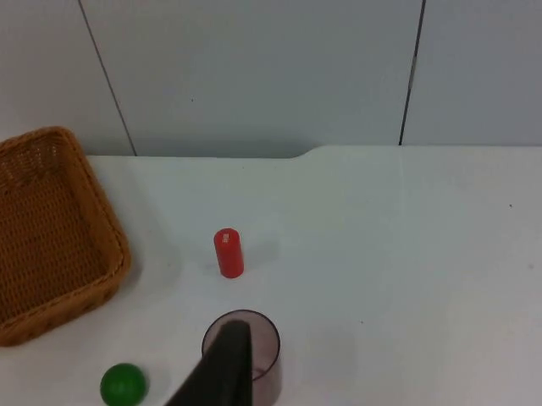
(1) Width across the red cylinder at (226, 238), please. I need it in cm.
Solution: Best guess: 2.7 cm.
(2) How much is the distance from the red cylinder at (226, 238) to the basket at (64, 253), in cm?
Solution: About 22.0 cm apart.
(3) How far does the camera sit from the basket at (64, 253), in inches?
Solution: It's 25.4 in away.
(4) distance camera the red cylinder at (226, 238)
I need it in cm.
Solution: About 57.2 cm from the camera.
